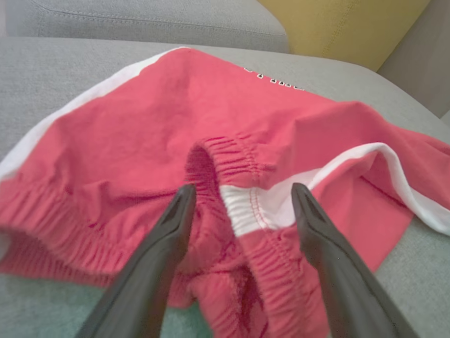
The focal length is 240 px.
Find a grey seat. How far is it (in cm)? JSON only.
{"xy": [206, 14], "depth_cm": 46.2}
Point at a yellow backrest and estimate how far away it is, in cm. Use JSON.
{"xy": [347, 22], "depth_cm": 55.6}
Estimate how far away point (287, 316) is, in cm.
8.5
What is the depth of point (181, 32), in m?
0.437
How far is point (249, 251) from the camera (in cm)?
9.2
